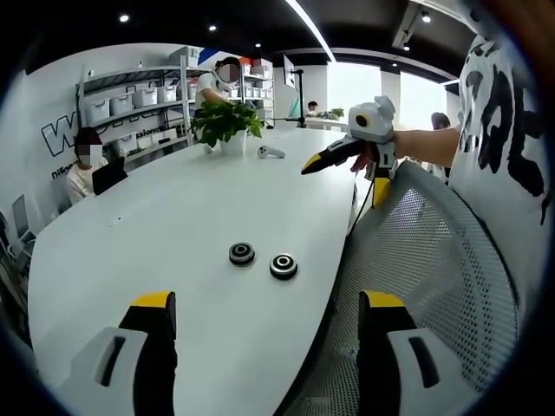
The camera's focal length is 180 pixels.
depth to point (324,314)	0.22 metres
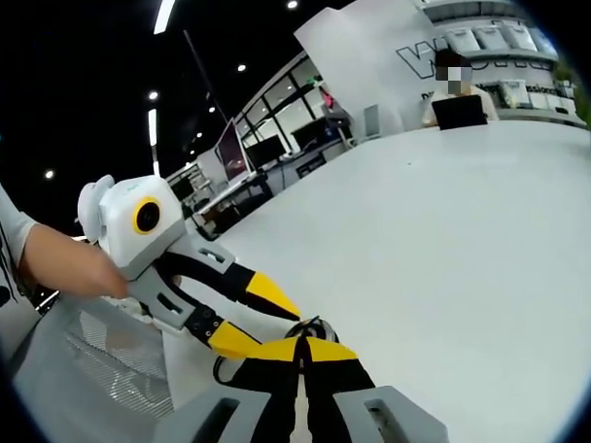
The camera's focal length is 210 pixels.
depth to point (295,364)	0.07 metres
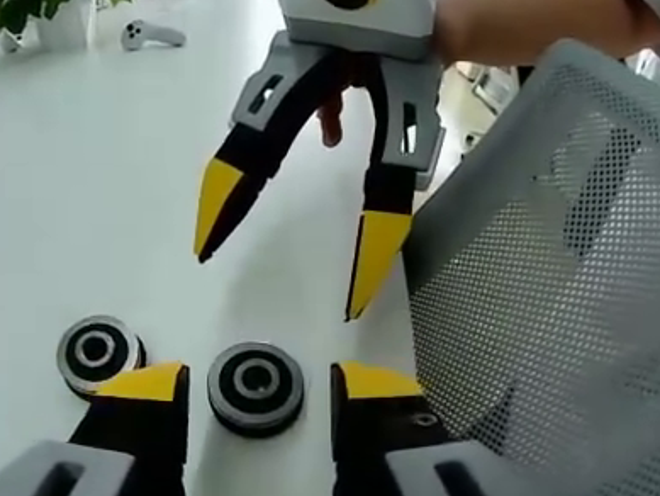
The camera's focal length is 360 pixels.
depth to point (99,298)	0.17 metres
